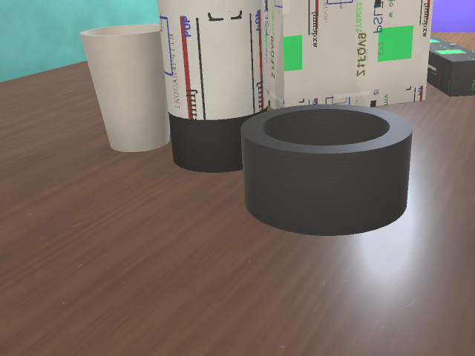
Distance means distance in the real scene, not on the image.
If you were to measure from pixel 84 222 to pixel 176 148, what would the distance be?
103 millimetres

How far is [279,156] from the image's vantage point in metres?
0.287

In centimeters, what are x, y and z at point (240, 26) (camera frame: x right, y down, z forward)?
(0.2, -10.1, 35.7)

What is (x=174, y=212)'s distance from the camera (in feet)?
1.088

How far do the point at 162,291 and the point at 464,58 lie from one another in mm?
444

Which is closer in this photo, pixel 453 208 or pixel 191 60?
pixel 453 208

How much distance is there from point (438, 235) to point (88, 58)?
0.290 m

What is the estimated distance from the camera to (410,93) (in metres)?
0.541

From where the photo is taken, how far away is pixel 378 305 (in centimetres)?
23.4

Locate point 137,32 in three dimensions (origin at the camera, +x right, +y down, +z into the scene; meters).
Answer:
(-0.086, -0.126, 0.463)

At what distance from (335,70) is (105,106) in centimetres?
21.9

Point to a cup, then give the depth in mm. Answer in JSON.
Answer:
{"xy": [130, 84], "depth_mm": 416}

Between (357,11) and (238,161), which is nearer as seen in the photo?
(238,161)

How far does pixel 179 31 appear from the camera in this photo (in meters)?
0.359

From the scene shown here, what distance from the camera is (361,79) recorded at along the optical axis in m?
0.522

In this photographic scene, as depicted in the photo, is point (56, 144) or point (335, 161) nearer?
point (335, 161)

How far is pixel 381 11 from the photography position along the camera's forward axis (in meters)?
0.502

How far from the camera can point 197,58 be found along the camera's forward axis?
36.1 cm
